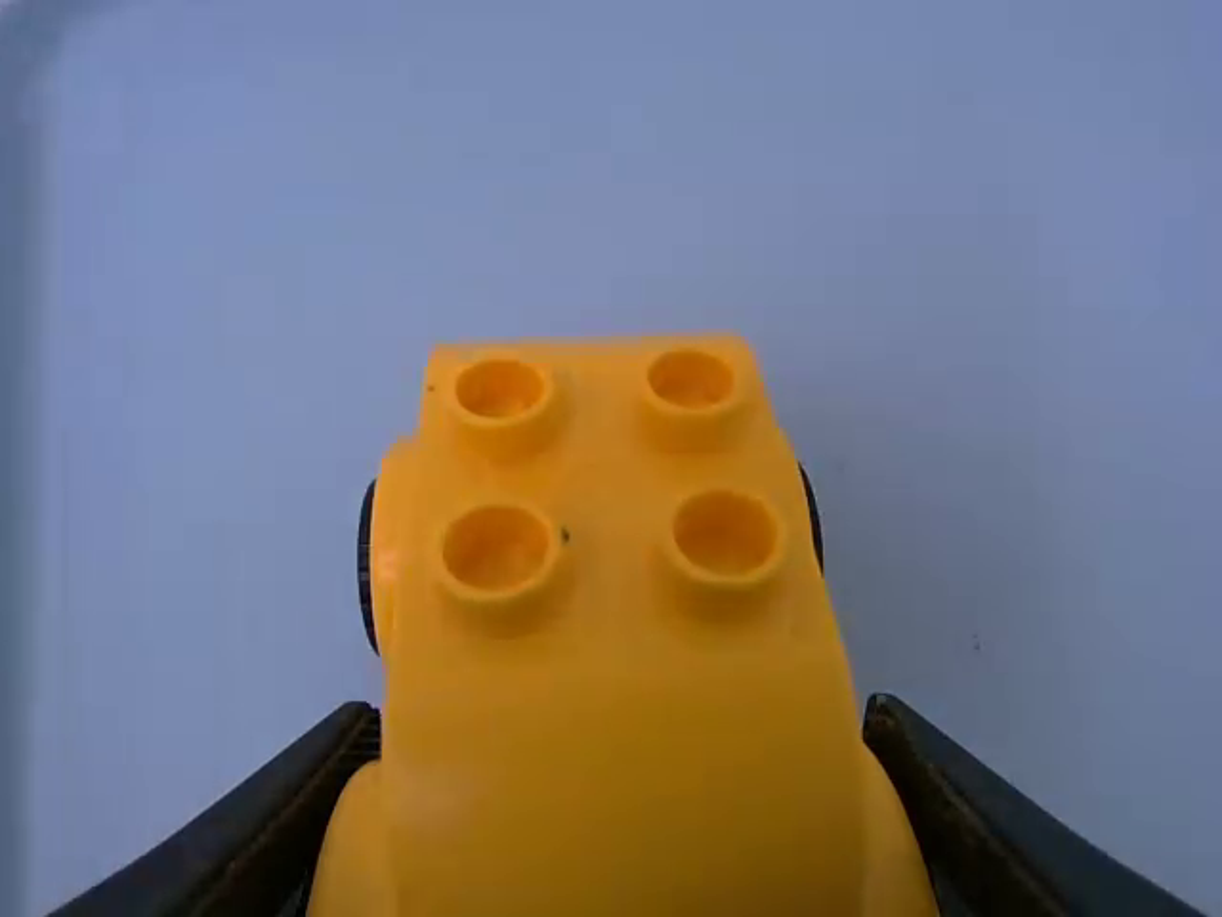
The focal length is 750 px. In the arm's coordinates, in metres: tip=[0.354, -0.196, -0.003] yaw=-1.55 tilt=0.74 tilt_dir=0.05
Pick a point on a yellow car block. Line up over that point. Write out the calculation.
Yellow car block: pixel (611, 575)
Where the gripper would land: (618, 741)
Gap right in the picture ≈ 0.000 m
Gap up in the picture ≈ 0.016 m
Picture right, in the arm's axes = (cos(yaw), sin(yaw)) = (cos(-1.55), sin(-1.55)) = (0.021, -1.000)
Picture up, in the arm's axes = (-sin(yaw), cos(yaw)) = (1.000, 0.021)
Move = gap right · picture right + gap up · picture up = 0.000 · (0.021, -1.000) + 0.016 · (1.000, 0.021) = (0.016, 0.000) m
Target = tip + move = (0.354, -0.196) + (0.016, 0.000) = (0.370, -0.196) m
Length of the move = √(0.016² + 0.000²) = 0.016 m
Lined up before the move (within 0.02 m)? 0.016 < 0.02, so yes
